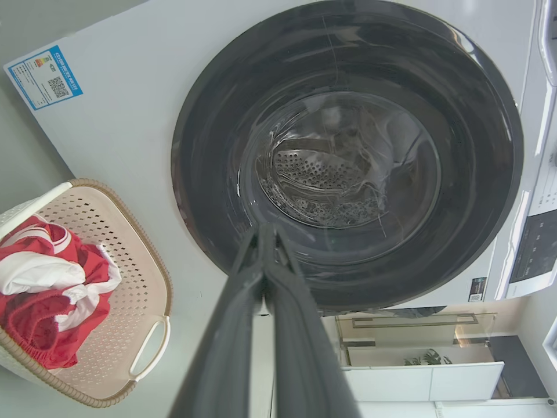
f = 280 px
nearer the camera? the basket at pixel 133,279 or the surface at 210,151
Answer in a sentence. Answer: The surface at 210,151 is closest.
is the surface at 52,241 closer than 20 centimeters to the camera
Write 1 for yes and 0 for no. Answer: 0
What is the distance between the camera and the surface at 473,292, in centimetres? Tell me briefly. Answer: 54.4 centimeters, roughly.
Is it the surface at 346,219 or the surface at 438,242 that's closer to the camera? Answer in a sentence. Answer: The surface at 438,242 is closer to the camera.
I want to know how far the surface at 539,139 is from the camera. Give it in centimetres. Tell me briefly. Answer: About 39.7 centimeters from the camera.
